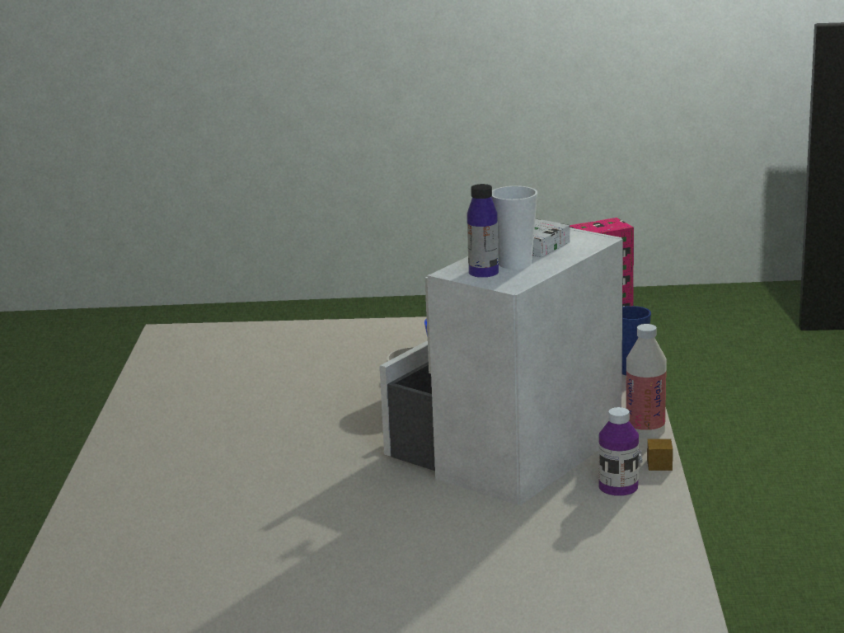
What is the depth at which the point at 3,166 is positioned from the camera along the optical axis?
527.2cm

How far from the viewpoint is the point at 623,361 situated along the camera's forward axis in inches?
107.78

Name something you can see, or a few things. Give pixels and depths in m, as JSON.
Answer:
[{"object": "cube", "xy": [659, 454], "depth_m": 2.398}, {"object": "cup", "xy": [515, 225], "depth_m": 2.270}]

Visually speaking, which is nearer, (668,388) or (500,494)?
(500,494)

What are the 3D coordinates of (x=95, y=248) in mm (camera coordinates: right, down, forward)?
(-1119, -233, 5381)

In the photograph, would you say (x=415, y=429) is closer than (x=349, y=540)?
No

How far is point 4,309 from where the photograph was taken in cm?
546.1

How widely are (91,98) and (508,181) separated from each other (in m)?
1.410

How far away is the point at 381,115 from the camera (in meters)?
5.215

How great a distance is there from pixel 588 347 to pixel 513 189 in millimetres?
275

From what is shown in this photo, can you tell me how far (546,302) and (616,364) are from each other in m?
0.260

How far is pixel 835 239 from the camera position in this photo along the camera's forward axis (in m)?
4.893

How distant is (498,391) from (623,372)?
529 mm

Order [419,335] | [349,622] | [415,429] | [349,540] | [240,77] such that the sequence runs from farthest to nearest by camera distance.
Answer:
[240,77] → [419,335] → [415,429] → [349,540] → [349,622]

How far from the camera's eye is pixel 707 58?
16.899 ft

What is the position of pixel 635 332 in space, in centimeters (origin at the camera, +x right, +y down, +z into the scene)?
(36.7, 2.8, 270.5)

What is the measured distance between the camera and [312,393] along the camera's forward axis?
8.953 ft

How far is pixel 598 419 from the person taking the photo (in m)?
2.462
